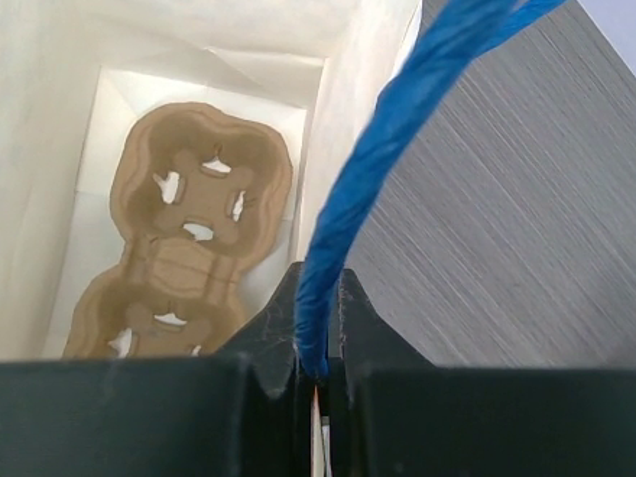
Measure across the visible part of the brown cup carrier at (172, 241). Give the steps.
True span ≈ 8.3 cm
Edge pixels: (115, 224), (253, 265)
Span in pixels = sqrt((253 - 115)^2 + (265 - 224)^2) = 144 px
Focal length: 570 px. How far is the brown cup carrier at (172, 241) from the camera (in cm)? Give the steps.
Depth = focal length * true span / span in pixels = 570 * 8.3 / 144 = 32.9 cm
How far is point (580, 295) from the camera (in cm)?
49.1
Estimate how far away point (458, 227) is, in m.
0.465
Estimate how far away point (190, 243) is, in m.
0.336
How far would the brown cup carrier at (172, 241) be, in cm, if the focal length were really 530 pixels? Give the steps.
Depth = focal length * true span / span in pixels = 530 * 8.3 / 144 = 30.5 cm
